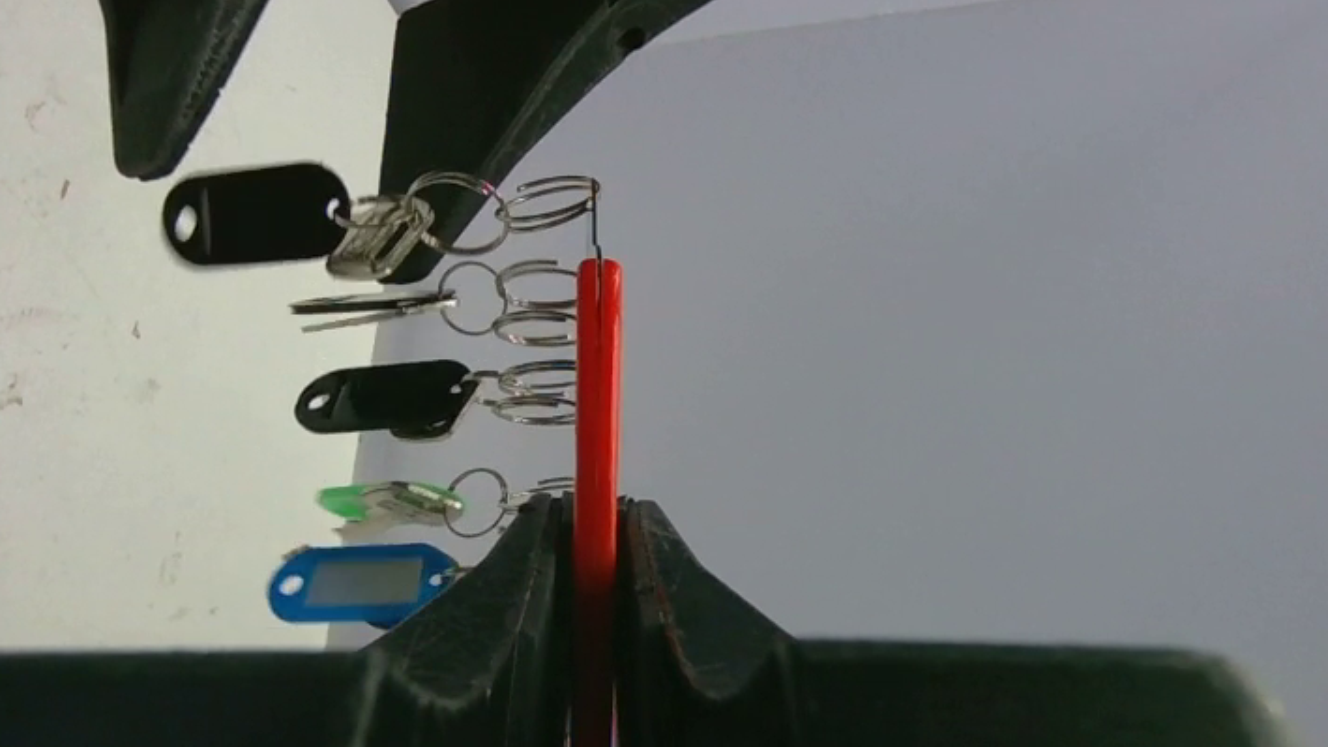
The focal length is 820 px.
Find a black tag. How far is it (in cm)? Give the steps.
Location: (246, 214)
Opposite edges: (251, 170), (260, 261)
Size in the image = sqrt((260 - 251)^2 + (261 - 170)^2) = 91 px
Real size: about 2.1 cm
Depth = focal length * real size / size in the image = 820 * 2.1 / 91 = 18.9 cm
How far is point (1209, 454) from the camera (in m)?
0.62
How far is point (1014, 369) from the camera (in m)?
0.68
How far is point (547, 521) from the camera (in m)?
0.13
